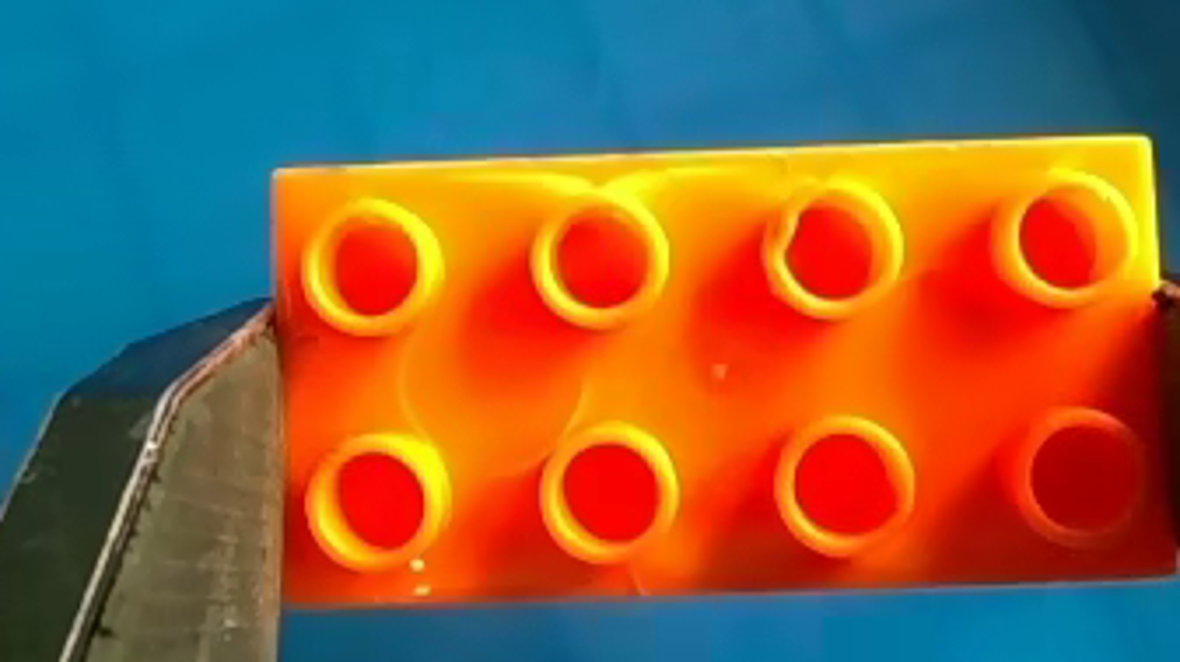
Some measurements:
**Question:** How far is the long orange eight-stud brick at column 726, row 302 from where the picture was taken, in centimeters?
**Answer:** Somewhere near 9.4 cm.

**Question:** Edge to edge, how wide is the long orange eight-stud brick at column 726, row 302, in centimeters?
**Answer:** Around 3.0 cm, I'd say.

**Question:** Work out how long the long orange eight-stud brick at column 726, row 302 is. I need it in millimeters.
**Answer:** Maybe 59 mm.

